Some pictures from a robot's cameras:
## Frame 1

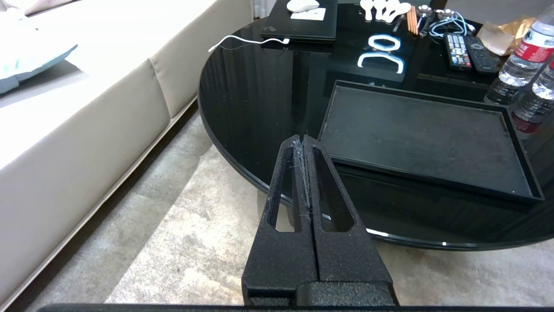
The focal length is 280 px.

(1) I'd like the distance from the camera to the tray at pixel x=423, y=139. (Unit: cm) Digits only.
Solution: 53.1
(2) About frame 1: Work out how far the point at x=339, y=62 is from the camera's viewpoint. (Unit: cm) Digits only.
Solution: 75.3
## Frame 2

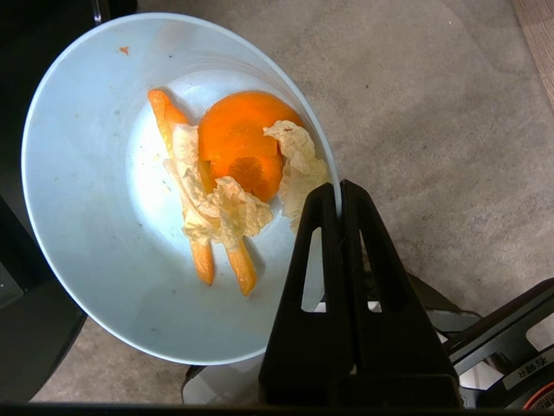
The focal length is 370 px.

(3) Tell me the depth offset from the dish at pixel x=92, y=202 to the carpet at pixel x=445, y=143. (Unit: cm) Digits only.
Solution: 50.4
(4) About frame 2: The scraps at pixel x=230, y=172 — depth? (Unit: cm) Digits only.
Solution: 15.3
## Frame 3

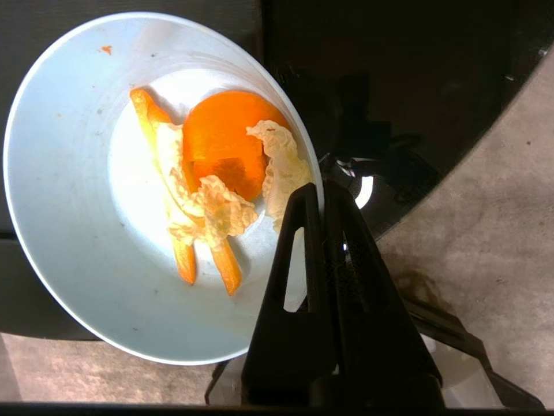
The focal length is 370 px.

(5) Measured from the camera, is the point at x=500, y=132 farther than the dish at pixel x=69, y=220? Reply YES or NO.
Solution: YES
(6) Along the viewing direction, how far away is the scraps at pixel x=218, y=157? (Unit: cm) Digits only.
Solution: 15.5
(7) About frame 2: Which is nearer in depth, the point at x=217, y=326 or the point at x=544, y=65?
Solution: point at x=217, y=326
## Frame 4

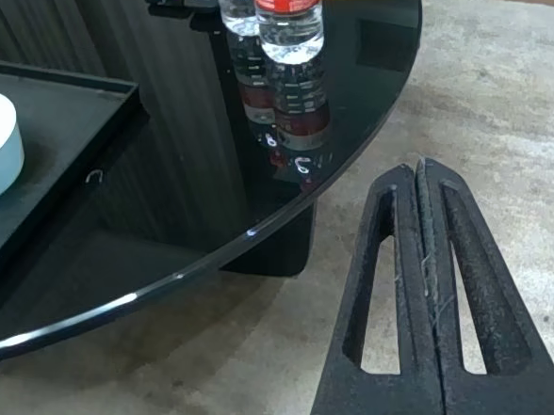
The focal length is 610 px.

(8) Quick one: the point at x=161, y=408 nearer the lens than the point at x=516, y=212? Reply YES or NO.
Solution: YES
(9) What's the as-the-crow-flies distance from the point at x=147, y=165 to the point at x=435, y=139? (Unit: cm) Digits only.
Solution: 73.3
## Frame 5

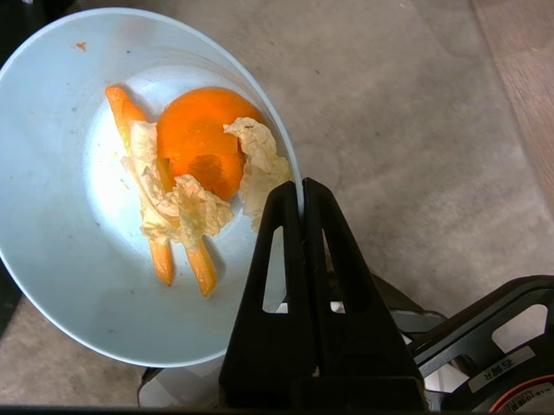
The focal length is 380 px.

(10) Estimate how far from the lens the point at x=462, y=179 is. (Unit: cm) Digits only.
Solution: 71.9
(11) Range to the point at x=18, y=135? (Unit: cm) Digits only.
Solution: 15.3
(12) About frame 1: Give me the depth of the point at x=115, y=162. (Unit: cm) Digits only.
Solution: 83.6
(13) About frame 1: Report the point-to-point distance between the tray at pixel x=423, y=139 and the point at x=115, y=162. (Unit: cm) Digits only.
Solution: 81.4
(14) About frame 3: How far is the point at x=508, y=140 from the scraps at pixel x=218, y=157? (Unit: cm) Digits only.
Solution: 67.2
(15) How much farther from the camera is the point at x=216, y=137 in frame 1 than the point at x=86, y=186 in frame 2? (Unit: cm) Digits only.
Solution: 37.4
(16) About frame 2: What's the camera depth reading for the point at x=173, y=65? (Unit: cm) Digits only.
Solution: 15.2
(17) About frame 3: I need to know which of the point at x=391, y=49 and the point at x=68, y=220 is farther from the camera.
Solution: point at x=391, y=49
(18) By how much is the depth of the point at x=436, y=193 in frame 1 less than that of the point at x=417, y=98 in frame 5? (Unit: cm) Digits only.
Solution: 24.0
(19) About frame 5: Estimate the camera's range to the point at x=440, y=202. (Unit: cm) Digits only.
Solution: 73.4
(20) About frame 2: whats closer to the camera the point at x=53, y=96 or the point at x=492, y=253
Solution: point at x=53, y=96
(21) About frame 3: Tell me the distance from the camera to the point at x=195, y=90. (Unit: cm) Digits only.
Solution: 16.6
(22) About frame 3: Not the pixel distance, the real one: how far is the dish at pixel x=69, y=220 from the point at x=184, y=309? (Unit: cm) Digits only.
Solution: 6.3
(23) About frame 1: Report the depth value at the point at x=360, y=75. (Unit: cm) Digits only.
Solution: 70.7
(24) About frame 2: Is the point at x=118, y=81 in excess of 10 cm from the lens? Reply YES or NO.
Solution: YES
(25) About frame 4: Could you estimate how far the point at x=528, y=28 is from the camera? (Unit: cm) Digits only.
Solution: 134.5
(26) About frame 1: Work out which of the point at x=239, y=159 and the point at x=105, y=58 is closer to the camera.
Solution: point at x=239, y=159
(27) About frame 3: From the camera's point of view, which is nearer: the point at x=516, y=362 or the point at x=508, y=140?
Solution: point at x=508, y=140
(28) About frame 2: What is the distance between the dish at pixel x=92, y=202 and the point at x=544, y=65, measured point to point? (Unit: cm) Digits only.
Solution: 75.2
